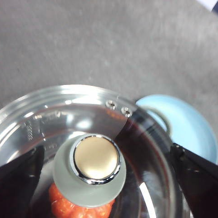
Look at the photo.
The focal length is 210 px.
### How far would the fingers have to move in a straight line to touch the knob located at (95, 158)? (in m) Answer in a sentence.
The distance from the fingertips to the knob located at (95, 158) is 0.051 m.

